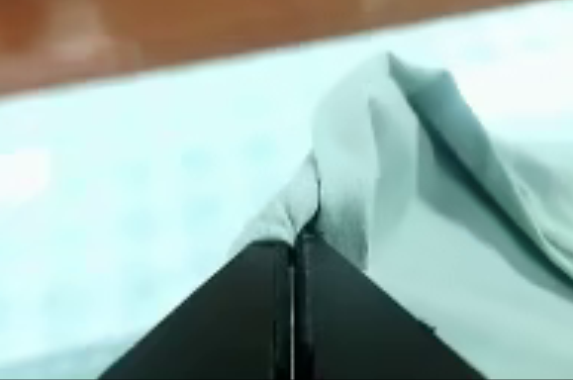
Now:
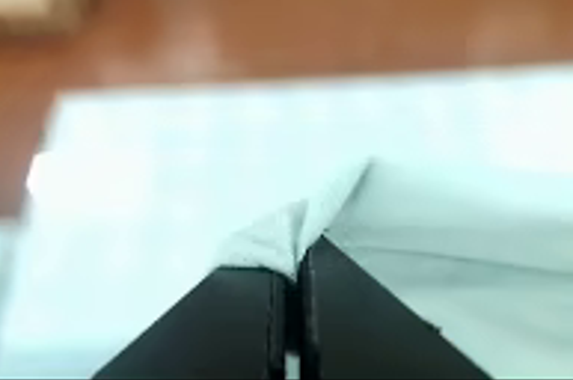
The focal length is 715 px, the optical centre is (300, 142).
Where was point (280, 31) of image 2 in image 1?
[170, 6]
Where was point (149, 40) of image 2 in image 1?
[31, 31]
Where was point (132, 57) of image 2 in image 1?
[15, 53]
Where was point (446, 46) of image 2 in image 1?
[341, 2]
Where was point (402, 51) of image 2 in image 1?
[297, 13]
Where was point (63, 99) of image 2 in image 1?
out of view
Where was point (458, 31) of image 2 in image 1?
out of view
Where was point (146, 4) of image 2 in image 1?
out of view
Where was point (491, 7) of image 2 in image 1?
out of view
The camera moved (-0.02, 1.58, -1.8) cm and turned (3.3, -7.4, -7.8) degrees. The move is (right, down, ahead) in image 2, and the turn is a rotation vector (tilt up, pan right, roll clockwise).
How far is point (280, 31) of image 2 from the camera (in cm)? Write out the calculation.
Match in image 1: (170, 6)
Lens distortion: small
Without the rotation = (170, 6) rotated by (-3.3, 7.4, 7.8) degrees = (281, 40)
Disparity in y = 40 - 31 = 9 px, too small to triangulate
Estimated depth: about 100.9 cm
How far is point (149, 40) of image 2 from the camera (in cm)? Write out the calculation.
Match in image 1: (31, 31)
Lens distortion: small
Without the rotation = (31, 31) rotated by (-3.3, 7.4, 7.8) degrees = (147, 48)
Disparity in y = 48 - 40 = 8 px, too small to triangulate
Estimated depth: about 101.1 cm
